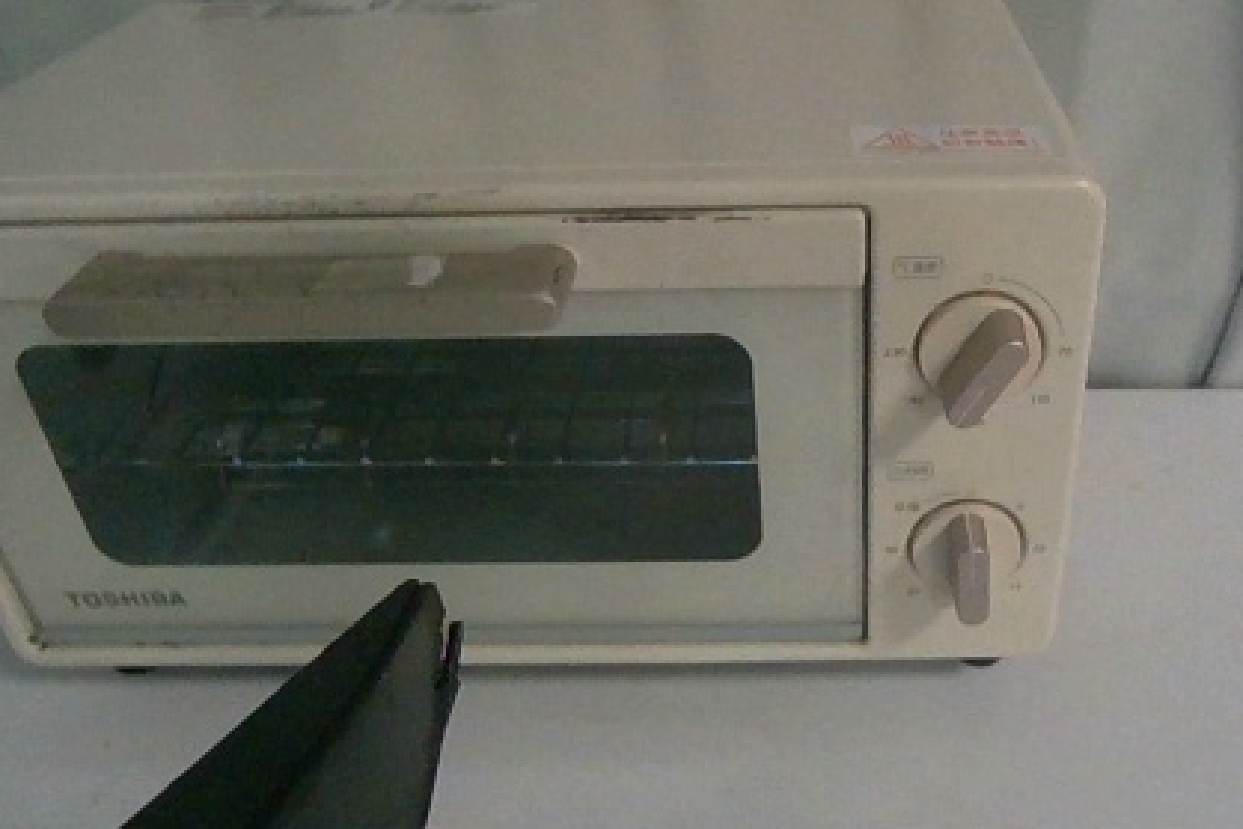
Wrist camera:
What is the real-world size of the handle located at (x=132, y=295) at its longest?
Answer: 129 millimetres
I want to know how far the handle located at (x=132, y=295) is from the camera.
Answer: 295 millimetres
